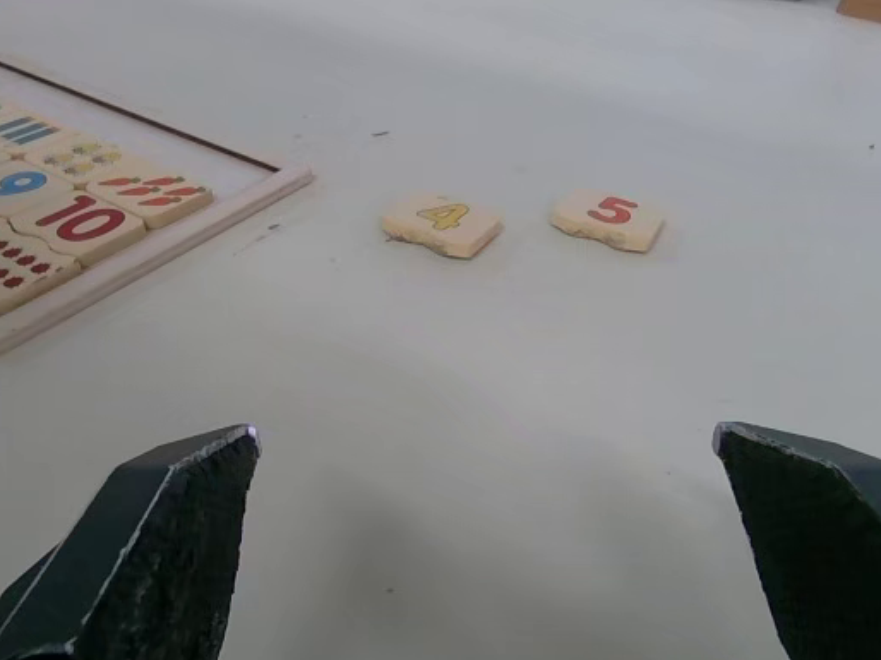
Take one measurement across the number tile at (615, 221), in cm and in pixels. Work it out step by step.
Real size ~ 3.7 cm
Endpoints: (558, 204), (658, 234)
Apparent size = sqrt((658 - 558)**2 + (234 - 204)**2) = 104 px
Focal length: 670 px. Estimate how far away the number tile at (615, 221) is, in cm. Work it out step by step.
Distance from the camera = focal length * real size / apparent size = 670 * 3.7 / 104 = 23.8 cm
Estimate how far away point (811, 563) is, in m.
0.078
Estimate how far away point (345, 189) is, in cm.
25.2
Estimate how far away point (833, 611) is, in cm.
7.4
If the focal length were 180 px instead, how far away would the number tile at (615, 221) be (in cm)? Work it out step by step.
Distance from the camera = focal length * real size / apparent size = 180 * 3.7 / 104 = 6.4 cm
